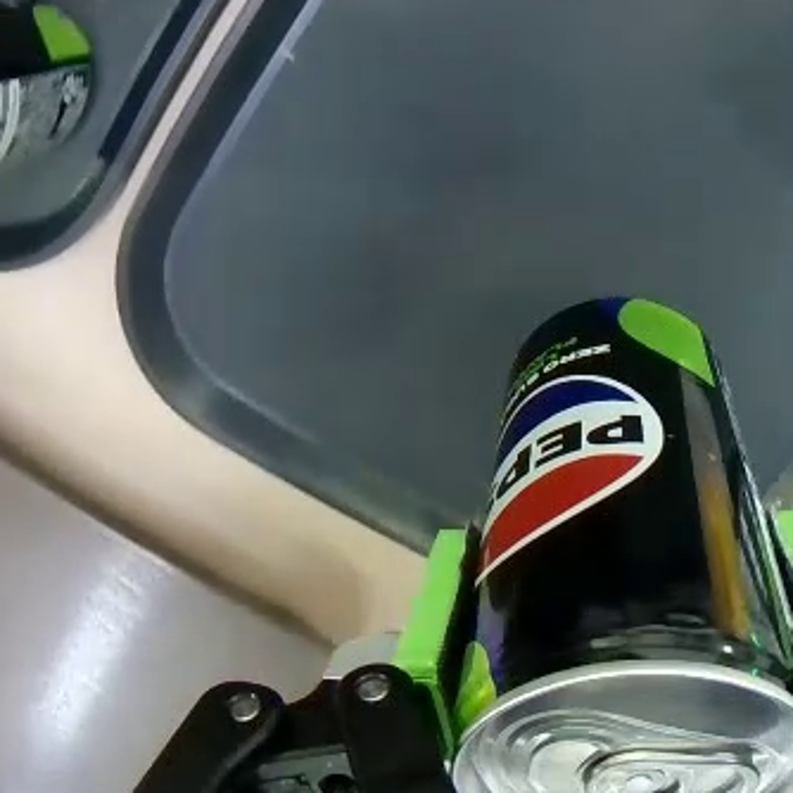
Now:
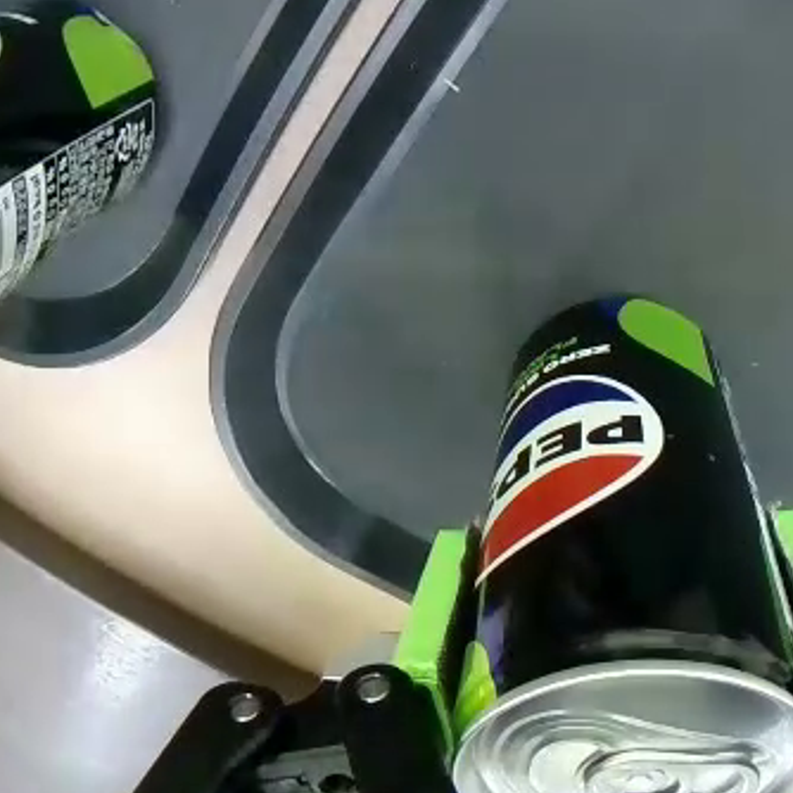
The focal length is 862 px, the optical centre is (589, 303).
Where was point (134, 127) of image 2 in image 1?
[75, 79]
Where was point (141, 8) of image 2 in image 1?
[84, 3]
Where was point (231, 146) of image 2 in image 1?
[140, 102]
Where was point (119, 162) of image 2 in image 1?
[65, 103]
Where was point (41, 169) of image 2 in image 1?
[17, 84]
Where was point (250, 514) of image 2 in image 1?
[144, 402]
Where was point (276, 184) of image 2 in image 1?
[170, 129]
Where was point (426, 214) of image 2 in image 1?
[273, 148]
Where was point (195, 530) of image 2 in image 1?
[101, 420]
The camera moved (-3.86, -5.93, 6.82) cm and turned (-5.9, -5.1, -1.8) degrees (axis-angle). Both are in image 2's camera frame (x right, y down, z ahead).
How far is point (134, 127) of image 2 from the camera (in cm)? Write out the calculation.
Same point in image 1: (75, 79)
Lens distortion: too large to triangulate
Depth by eye ≈ 16.2 cm
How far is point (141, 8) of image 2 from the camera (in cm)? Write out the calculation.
Same point in image 1: (84, 3)
Lens distortion: too large to triangulate
Depth by eye ≈ 16.8 cm
